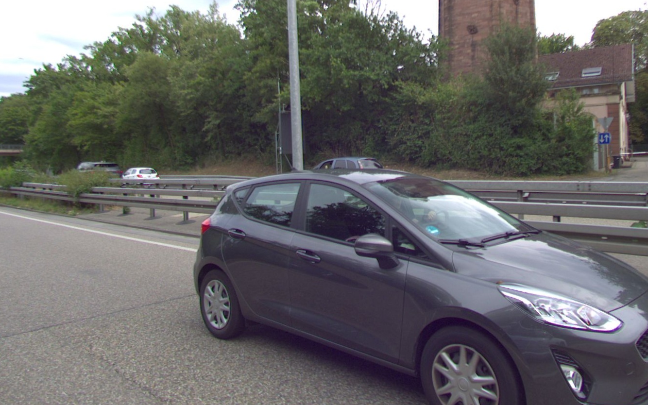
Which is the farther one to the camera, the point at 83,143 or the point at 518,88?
the point at 83,143

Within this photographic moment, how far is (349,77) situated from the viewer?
28930 mm

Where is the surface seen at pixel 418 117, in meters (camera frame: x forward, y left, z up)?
(28.15, -5.68, 4.91)

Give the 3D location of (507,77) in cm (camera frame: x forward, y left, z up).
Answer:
(2239, -888, 583)

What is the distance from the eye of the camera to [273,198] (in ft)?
17.8

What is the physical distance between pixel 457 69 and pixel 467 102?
28.1ft

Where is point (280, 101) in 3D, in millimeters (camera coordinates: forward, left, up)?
(32537, 2893, 6594)

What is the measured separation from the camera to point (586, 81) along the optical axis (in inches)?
1450

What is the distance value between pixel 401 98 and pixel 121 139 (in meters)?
49.9

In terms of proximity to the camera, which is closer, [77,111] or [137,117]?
[137,117]

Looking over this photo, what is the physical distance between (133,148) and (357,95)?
36.6m

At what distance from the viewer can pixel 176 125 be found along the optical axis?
5189 cm

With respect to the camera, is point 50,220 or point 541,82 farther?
point 541,82

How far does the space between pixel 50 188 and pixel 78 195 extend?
10.1ft

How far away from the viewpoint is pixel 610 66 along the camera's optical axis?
3823cm

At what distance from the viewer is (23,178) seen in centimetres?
2694

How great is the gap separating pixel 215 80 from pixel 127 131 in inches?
1035

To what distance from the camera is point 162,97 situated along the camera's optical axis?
4957 centimetres

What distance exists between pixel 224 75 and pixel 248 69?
7218 millimetres

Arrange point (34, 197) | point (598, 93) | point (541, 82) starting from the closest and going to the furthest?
point (34, 197) < point (541, 82) < point (598, 93)

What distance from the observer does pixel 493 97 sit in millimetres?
24051

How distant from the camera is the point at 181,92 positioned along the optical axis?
45.2 m

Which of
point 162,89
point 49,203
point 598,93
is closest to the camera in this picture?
point 49,203
